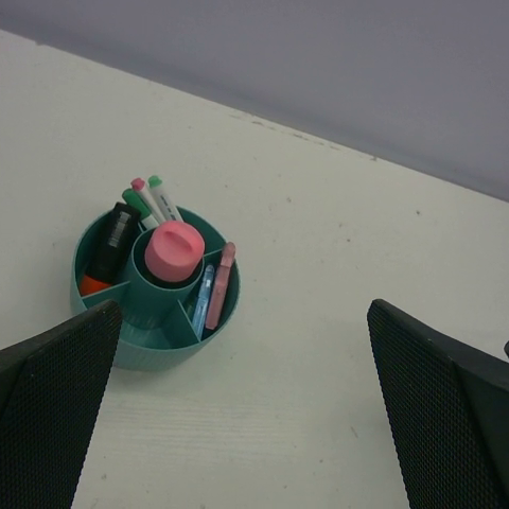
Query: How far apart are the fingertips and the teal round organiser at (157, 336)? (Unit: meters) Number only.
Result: 0.281
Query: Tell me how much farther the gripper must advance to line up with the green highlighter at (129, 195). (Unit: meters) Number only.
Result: 0.209
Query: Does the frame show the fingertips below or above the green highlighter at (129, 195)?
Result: below
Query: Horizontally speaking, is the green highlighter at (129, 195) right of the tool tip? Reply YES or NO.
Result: NO
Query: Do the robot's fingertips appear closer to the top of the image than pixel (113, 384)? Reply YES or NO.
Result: YES
